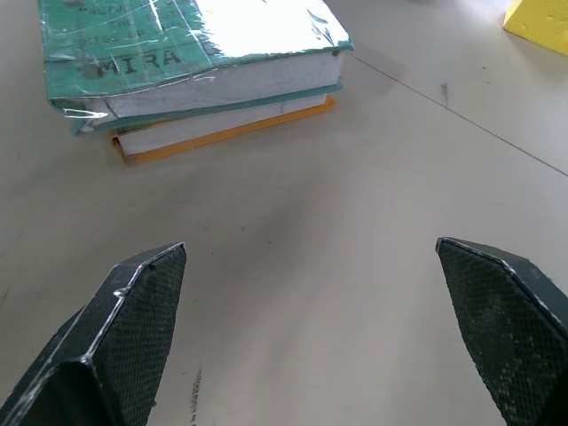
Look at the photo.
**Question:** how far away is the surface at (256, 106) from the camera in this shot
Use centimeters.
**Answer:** 22.7 centimeters

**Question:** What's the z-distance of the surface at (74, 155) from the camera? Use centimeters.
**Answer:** 19.6 centimeters

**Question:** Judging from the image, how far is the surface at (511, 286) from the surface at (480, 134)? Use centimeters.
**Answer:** 24.2 centimeters

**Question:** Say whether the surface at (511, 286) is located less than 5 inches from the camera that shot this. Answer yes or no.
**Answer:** Yes

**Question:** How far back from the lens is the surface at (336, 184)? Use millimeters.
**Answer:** 220 millimeters

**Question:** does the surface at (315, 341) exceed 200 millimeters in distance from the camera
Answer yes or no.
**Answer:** No

